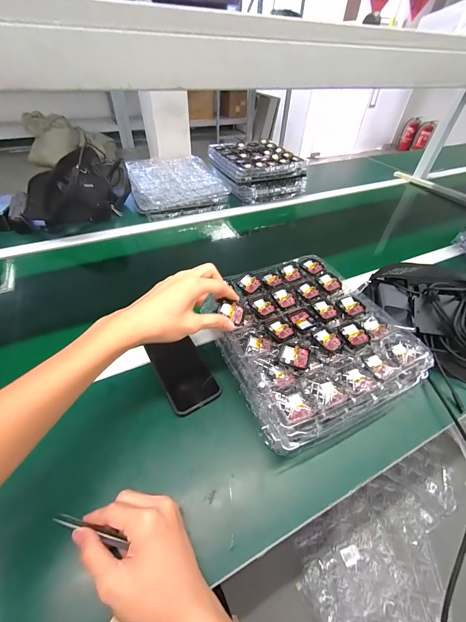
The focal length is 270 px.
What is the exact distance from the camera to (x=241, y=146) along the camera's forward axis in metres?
1.01

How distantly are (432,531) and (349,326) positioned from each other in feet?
3.00

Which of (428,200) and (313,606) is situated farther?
(428,200)

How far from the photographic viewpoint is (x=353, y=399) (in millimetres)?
345

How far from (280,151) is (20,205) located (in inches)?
33.60

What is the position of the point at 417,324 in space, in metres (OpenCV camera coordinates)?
(0.345, 0.026, 0.498)

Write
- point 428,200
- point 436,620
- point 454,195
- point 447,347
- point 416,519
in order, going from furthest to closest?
1. point 428,200
2. point 454,195
3. point 416,519
4. point 436,620
5. point 447,347

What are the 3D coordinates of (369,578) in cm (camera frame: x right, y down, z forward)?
(39.3, 76.9, 76.6)

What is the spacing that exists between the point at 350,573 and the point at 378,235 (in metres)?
1.41

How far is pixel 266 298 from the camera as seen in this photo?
1.537ft

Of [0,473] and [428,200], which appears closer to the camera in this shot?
[0,473]

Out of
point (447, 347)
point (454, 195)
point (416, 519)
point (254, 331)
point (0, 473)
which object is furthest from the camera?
point (454, 195)

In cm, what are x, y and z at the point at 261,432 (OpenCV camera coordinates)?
(4.2, 17.6, 38.6)

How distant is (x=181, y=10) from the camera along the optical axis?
0.23 metres

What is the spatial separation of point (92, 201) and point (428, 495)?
57.85 inches

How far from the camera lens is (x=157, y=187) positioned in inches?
33.01

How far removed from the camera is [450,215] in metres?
1.12

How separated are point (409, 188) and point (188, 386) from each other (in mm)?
1364

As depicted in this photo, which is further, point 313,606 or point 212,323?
point 313,606

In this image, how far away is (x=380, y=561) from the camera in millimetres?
791

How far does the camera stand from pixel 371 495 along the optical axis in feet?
2.98

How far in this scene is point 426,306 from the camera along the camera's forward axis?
500 millimetres

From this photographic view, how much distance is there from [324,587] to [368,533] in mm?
201
